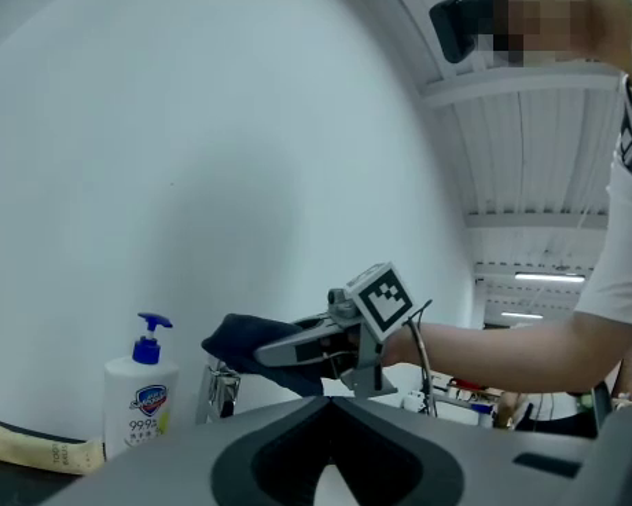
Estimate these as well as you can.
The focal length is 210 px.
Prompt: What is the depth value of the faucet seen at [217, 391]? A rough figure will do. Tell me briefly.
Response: The camera is separated from the faucet seen at [217, 391] by 22 cm.

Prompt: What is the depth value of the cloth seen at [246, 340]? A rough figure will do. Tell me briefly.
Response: The camera is separated from the cloth seen at [246, 340] by 20 cm.

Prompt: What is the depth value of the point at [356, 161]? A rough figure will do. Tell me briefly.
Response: The camera is separated from the point at [356, 161] by 61 cm.

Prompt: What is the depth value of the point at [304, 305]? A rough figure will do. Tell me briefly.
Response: The camera is separated from the point at [304, 305] by 43 cm.

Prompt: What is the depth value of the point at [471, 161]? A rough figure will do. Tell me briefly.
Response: The camera is separated from the point at [471, 161] by 167 cm.

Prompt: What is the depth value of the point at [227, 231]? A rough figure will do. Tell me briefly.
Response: The camera is separated from the point at [227, 231] by 33 cm.

